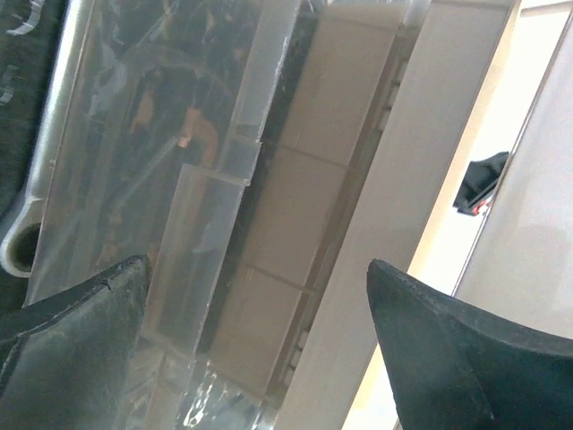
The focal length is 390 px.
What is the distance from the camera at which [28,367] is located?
68mm

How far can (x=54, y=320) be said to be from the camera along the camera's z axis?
0.080 meters

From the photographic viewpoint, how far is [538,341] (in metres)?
0.073

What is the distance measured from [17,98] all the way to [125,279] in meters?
0.119

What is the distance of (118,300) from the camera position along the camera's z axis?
112 mm

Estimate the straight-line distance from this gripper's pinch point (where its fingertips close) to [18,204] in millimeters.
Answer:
132

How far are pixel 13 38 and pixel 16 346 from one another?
0.159m

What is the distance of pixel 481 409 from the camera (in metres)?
0.074

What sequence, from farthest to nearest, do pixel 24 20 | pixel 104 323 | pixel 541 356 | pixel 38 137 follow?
pixel 38 137 > pixel 24 20 > pixel 104 323 > pixel 541 356

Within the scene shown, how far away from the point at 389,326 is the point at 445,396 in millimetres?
37

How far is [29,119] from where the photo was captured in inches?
7.15

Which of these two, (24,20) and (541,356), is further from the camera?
(24,20)

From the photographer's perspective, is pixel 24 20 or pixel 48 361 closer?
pixel 48 361

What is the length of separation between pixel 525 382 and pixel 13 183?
0.218 meters

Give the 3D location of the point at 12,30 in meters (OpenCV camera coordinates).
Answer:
(-0.121, -0.081, 0.162)

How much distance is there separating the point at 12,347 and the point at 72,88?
0.162 m

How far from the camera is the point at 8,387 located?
63 millimetres

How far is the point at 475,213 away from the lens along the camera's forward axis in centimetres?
51.0

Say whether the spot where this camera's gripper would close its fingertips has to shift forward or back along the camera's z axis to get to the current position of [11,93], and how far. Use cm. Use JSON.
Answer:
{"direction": "forward", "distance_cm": 2.1}

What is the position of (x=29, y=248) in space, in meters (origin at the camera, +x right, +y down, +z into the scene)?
(-0.137, 0.018, 0.196)

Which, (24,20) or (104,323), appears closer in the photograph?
(104,323)

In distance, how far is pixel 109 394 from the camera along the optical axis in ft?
0.348

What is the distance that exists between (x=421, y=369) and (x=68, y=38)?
0.202m

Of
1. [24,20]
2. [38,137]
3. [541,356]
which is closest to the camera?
[541,356]

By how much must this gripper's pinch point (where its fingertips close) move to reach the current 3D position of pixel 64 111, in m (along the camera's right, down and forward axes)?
(-0.101, -0.071, 0.040)

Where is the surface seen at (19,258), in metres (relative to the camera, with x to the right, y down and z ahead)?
(-0.140, 0.023, 0.192)

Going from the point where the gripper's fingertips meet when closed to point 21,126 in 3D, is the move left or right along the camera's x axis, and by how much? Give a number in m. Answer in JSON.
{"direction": "left", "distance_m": 0.117}
